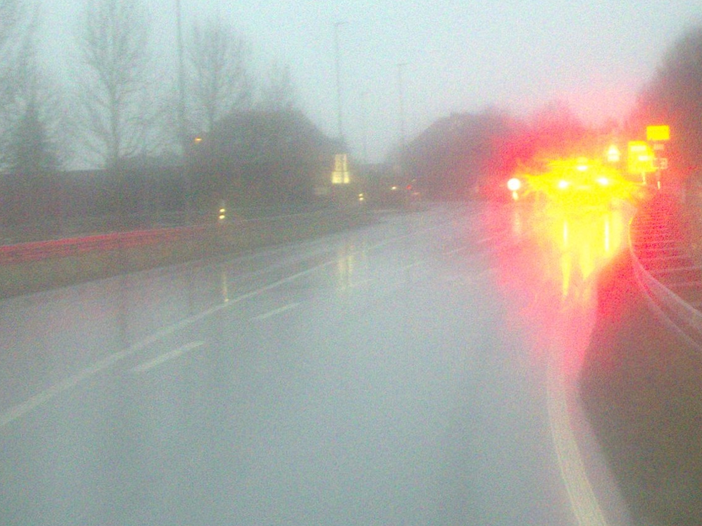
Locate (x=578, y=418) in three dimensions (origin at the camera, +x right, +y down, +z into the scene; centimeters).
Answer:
(141, 96, 1322)

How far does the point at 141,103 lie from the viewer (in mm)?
56211

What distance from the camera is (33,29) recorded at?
41.1 meters

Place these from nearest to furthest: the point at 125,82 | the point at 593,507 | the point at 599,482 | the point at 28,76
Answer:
the point at 593,507 → the point at 599,482 → the point at 28,76 → the point at 125,82

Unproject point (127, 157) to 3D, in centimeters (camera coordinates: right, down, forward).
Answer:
(-592, -278, 5635)

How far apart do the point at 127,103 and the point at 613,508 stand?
46887mm

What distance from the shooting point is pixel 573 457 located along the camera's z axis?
39.0 feet

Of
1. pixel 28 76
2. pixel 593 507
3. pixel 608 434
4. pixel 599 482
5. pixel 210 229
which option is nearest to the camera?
pixel 593 507

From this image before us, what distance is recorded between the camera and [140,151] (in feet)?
186

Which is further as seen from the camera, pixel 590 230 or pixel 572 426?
pixel 590 230

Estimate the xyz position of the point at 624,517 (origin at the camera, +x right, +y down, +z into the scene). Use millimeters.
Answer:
(1234, 1137, 9616)

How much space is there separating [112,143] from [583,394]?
42.6m

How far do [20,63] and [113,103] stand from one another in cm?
1487

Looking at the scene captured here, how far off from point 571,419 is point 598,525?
3.81 meters

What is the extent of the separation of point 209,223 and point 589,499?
1690 inches

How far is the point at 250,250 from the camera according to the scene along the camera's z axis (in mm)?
52781

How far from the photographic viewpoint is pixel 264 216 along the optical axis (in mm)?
52757

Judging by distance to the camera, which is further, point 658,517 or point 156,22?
point 156,22

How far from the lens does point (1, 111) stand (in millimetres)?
41778

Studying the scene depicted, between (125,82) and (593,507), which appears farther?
(125,82)

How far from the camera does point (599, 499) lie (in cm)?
1037

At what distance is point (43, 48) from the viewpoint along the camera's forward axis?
136ft

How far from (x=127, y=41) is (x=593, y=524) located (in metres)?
47.9
